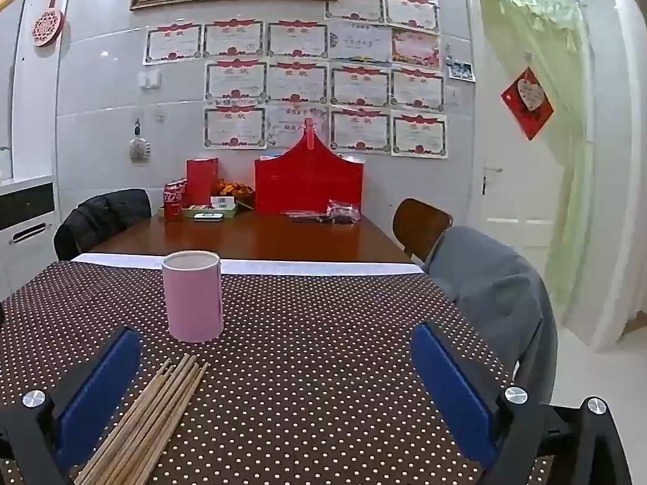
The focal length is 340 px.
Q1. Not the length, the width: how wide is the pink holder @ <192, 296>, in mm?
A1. About 69 millimeters.

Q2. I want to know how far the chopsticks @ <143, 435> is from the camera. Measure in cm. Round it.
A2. About 23 centimeters.

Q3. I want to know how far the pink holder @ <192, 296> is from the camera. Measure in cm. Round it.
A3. About 38 centimeters.

